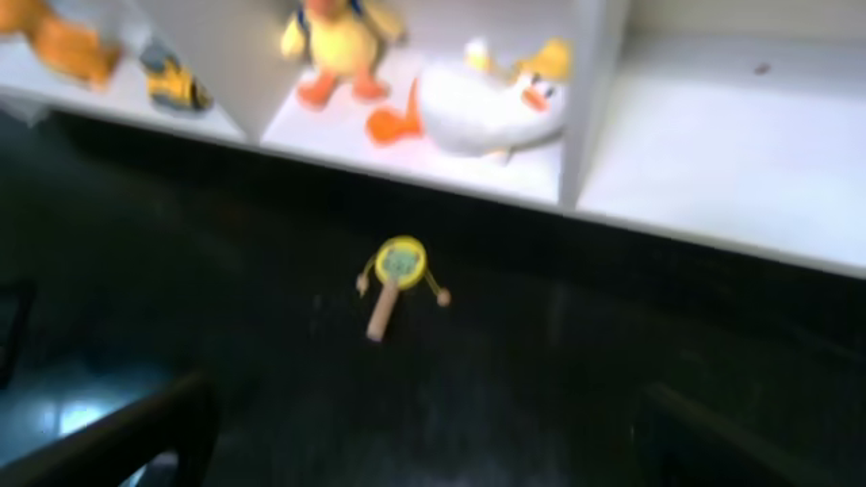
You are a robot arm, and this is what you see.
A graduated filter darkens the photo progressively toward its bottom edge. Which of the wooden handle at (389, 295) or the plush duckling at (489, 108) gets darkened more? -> the wooden handle
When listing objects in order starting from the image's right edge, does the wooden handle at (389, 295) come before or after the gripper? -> after
